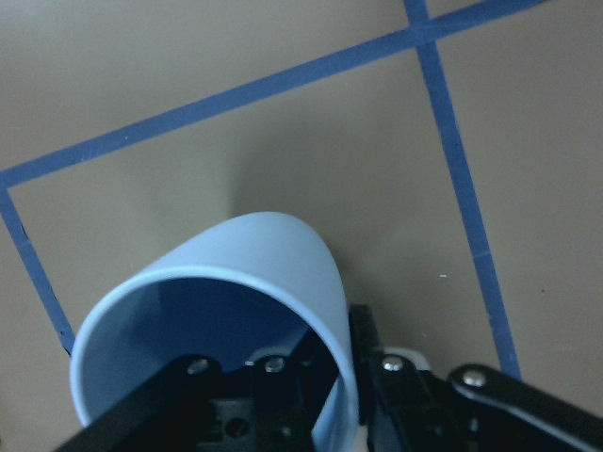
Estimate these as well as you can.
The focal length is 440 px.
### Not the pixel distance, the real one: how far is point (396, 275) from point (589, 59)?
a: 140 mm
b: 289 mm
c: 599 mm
a

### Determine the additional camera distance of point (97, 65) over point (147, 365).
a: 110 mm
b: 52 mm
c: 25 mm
b

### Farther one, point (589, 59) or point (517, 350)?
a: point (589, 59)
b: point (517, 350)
b

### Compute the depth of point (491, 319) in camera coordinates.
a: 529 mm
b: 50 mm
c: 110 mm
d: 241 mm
d

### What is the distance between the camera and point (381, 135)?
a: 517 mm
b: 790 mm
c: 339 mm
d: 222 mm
d

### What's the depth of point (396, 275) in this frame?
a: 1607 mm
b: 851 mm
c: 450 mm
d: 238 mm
d

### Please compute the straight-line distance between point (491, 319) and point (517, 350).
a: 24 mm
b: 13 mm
a

